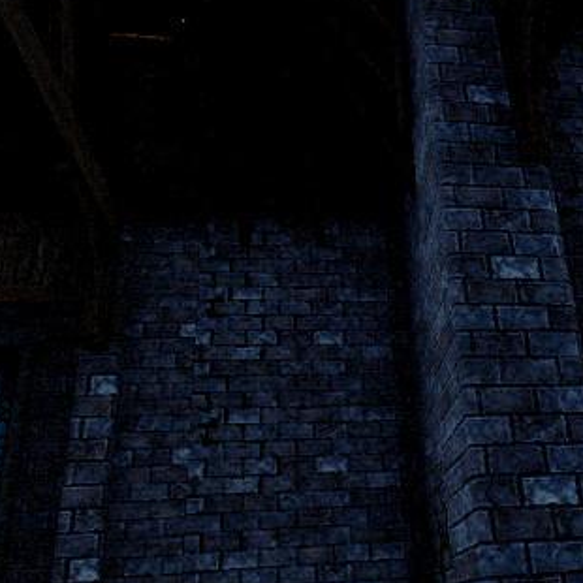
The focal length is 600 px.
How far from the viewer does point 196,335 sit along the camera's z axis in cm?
734

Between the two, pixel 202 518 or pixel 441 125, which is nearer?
pixel 441 125

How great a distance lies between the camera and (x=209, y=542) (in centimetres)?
615

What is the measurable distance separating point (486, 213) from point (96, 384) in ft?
15.6

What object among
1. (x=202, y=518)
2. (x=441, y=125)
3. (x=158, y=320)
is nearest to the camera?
(x=441, y=125)

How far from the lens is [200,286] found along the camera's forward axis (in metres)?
7.67

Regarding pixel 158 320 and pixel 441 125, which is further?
pixel 158 320

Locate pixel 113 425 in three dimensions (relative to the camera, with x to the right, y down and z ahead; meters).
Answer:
(-1.85, 1.49, 6.80)

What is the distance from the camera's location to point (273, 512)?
6266 mm

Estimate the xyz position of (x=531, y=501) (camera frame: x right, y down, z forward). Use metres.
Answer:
(1.35, 1.18, 3.09)

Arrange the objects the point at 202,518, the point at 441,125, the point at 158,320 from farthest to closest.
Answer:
the point at 158,320, the point at 202,518, the point at 441,125

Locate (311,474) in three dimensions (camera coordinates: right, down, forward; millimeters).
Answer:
(221, 2020, 6449)

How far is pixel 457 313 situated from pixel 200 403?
156 inches

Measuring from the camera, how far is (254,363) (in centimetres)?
714

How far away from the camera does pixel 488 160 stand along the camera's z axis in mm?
4305

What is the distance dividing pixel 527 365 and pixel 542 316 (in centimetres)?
37

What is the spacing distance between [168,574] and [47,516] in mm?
1458

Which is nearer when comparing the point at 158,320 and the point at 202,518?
the point at 202,518

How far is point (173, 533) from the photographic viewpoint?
245 inches

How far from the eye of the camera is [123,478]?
257 inches

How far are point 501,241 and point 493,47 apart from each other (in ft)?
5.85

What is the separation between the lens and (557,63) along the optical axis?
5.20m

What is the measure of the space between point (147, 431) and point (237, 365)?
1.20 meters
